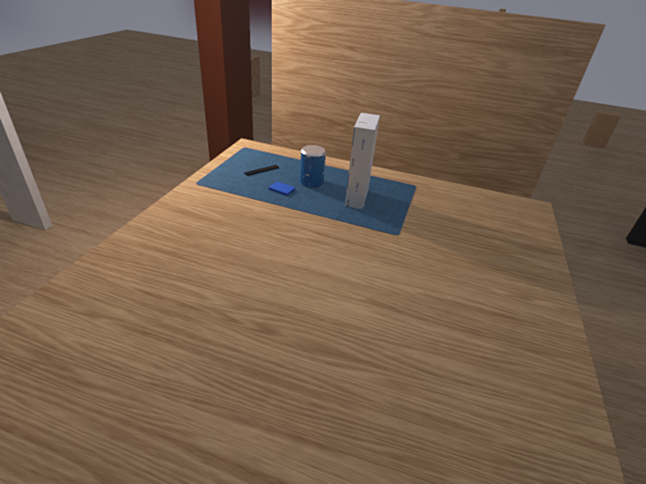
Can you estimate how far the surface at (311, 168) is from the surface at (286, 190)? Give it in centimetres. 9.7
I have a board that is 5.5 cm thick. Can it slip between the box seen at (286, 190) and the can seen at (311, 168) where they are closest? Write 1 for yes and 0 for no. 0
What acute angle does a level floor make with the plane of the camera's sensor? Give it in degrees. 54
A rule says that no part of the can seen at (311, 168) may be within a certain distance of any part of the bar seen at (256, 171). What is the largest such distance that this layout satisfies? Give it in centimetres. 10.1
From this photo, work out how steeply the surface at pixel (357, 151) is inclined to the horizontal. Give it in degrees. 90
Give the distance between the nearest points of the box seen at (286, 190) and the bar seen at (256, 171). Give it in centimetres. 8.8
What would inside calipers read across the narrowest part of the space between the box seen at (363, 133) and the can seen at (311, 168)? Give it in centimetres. 8.6
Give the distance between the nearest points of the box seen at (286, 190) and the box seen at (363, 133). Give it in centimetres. 15.8
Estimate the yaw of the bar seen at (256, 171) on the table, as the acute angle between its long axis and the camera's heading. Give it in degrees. 50
